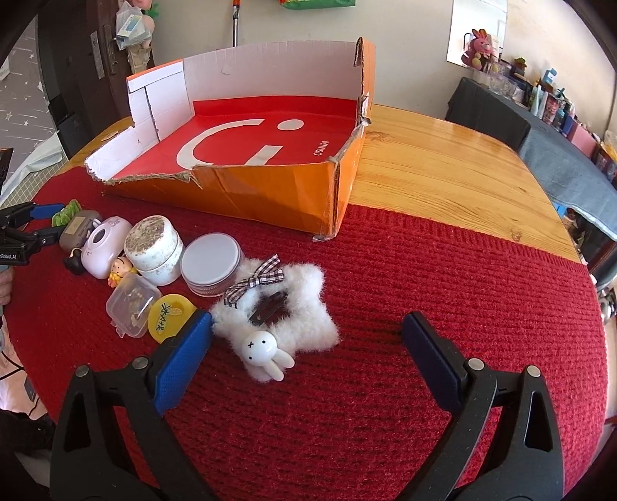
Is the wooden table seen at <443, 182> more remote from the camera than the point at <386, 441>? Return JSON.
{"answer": true}
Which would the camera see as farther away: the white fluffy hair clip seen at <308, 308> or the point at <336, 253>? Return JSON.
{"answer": "point at <336, 253>"}
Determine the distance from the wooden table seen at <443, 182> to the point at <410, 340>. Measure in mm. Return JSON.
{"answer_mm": 155}
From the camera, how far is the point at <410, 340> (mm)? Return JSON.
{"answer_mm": 91}
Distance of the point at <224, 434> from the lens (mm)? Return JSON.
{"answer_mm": 71}
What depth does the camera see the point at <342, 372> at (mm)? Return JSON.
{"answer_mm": 90}
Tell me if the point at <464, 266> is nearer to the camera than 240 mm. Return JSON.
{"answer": true}
